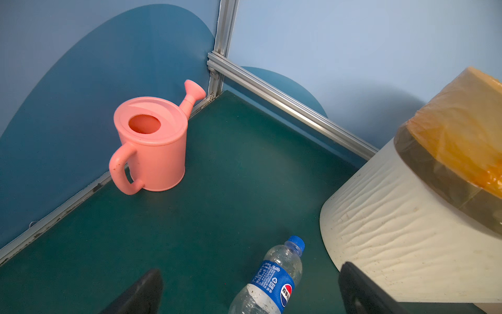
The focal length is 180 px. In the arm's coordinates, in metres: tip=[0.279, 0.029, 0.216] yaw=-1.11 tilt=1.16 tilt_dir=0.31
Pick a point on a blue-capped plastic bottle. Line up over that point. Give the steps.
Blue-capped plastic bottle: at (263, 297)
Where the gripper would land: (197, 306)
Error right in the image: about 0.076 m
Error up in the image: about 0.007 m
Image right, in the arm's axes = (cos(yaw), sin(yaw)) = (cos(-1.11), sin(-1.11)) = (0.445, -0.896)
Image up, in the arm's axes = (-sin(yaw), cos(yaw)) = (0.896, 0.445)
Move = error right * image right + error up * image up = 0.076 * (0.445, -0.896) + 0.007 * (0.896, 0.445) = (0.040, -0.065) m
Target = tip + move = (0.279, 0.029) + (0.040, -0.065) = (0.319, -0.036) m
Length of the move = sqrt(0.040^2 + (-0.065)^2) = 0.076 m
Lined up already (within 0.02 m)? 0.076 >= 0.02, so no
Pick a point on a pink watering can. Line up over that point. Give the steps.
Pink watering can: at (150, 121)
Where the gripper would land: (197, 306)
Error right in the image: about -0.115 m
Error up in the image: about 0.201 m
Image right, in the arm's axes = (cos(yaw), sin(yaw)) = (cos(-1.11), sin(-1.11)) = (0.445, -0.896)
Image up, in the arm's axes = (-sin(yaw), cos(yaw)) = (0.896, 0.445)
Move = error right * image right + error up * image up = -0.115 * (0.445, -0.896) + 0.201 * (0.896, 0.445) = (0.129, 0.192) m
Target = tip + move = (0.279, 0.029) + (0.129, 0.192) = (0.408, 0.221) m
Length of the move = sqrt(0.129^2 + 0.192^2) = 0.231 m
Lined up already (within 0.02 m)? 0.231 >= 0.02, so no
